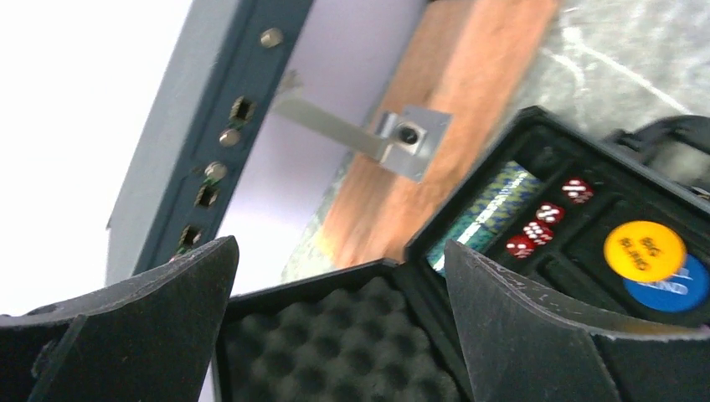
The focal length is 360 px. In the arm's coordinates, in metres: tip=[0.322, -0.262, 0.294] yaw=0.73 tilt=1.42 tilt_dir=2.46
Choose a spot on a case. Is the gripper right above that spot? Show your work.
Case: pixel (343, 335)
Where the gripper would land: (569, 318)
Offset right in the picture ≈ -0.179 m
Offset up in the picture ≈ -0.007 m
Picture right, in the arm's axes = (cos(yaw), sin(yaw)) = (cos(0.73), sin(0.73)) = (0.745, 0.667)
Picture up, in the arm's axes = (-sin(yaw), cos(yaw)) = (-0.667, 0.745)
Move = offset right × picture right + offset up × picture up = -0.179 × (0.745, 0.667) + (-0.007) × (-0.667, 0.745) = (-0.129, -0.125) m
New position = tip + move = (0.322, -0.262) + (-0.129, -0.125) = (0.193, -0.387) m
Length of the move = √((-0.129)² + (-0.125)²) = 0.180 m
Lined up (within 0.02 m)? 0.180 ≥ 0.02, so no
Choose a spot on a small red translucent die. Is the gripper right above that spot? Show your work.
Small red translucent die: pixel (536, 230)
Where the gripper would land: (569, 318)
Offset right in the picture ≈ -0.004 m
Offset up in the picture ≈ 0.079 m
Picture right, in the arm's axes = (cos(yaw), sin(yaw)) = (cos(0.73), sin(0.73)) = (0.745, 0.667)
Picture up, in the arm's axes = (-sin(yaw), cos(yaw)) = (-0.667, 0.745)
Move = offset right × picture right + offset up × picture up = -0.004 × (0.745, 0.667) + 0.079 × (-0.667, 0.745) = (-0.056, 0.056) m
New position = tip + move = (0.322, -0.262) + (-0.056, 0.056) = (0.266, -0.206) m
Length of the move = √((-0.056)² + 0.056²) = 0.079 m
Lined up (within 0.02 m)? 0.079 ≥ 0.02, so no
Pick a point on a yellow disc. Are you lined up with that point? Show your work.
Yellow disc: pixel (644, 247)
Where the gripper would land: (569, 318)
Offset right in the picture ≈ 0.069 m
Offset up in the picture ≈ 0.046 m
Picture right, in the arm's axes = (cos(yaw), sin(yaw)) = (cos(0.73), sin(0.73)) = (0.745, 0.667)
Picture up, in the arm's axes = (-sin(yaw), cos(yaw)) = (-0.667, 0.745)
Move = offset right × picture right + offset up × picture up = 0.069 × (0.745, 0.667) + 0.046 × (-0.667, 0.745) = (0.021, 0.080) m
New position = tip + move = (0.322, -0.262) + (0.021, 0.080) = (0.343, -0.182) m
Length of the move = √(0.021² + 0.080²) = 0.083 m
Lined up (within 0.02 m)? 0.083 ≥ 0.02, so no
